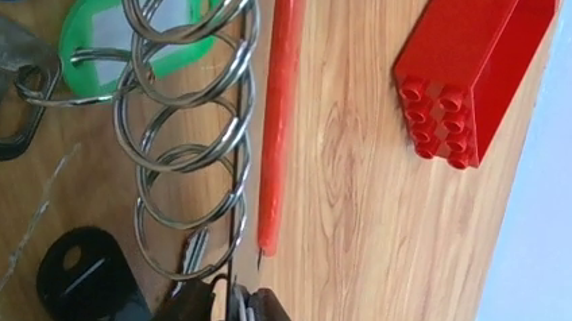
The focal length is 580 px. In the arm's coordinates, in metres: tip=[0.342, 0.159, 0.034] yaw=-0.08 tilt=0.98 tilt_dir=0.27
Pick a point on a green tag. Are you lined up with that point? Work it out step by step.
Green tag: pixel (95, 27)
Spot straight below the gripper: (174, 268)
Offset right in the image: about -0.014 m
Offset up in the image: about 0.068 m
Image right, in the arm's axes = (cos(yaw), sin(yaw)) = (cos(-0.08), sin(-0.08)) = (0.997, -0.080)
Image up, in the arm's axes = (-sin(yaw), cos(yaw)) = (0.080, 0.997)
Move = offset right * image right + offset up * image up = -0.014 * (0.997, -0.080) + 0.068 * (0.080, 0.997) = (-0.009, 0.069) m
New position = tip + move = (0.342, 0.159) + (-0.009, 0.069) = (0.333, 0.228) m
Length of the move = sqrt((-0.009)^2 + 0.069^2) = 0.070 m
Lined up (within 0.02 m)? 0.070 >= 0.02, so no
